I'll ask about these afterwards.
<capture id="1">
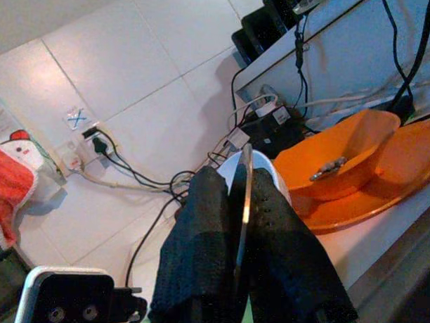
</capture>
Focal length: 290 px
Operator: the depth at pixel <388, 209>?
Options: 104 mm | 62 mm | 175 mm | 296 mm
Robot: 296 mm
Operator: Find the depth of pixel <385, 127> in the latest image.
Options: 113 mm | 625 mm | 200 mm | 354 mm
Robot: 354 mm
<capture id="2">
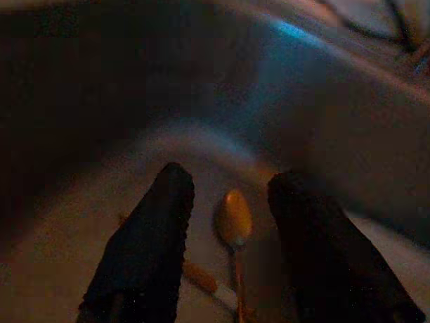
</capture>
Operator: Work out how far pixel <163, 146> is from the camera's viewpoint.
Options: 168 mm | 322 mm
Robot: 322 mm
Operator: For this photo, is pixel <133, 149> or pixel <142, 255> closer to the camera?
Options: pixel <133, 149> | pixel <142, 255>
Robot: pixel <142, 255>
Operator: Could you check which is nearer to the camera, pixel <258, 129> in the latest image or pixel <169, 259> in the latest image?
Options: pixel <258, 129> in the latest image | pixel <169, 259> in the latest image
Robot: pixel <169, 259> in the latest image
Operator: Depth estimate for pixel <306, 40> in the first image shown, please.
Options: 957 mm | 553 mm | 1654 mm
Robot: 553 mm
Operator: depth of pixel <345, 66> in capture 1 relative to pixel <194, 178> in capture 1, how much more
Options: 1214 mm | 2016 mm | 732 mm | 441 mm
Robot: 441 mm
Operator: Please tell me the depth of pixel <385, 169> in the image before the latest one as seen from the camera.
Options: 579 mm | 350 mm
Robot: 350 mm
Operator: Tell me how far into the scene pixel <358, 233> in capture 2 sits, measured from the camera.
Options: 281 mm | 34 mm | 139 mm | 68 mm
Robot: 68 mm
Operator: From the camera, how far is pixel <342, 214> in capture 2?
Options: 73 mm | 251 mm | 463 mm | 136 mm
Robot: 73 mm
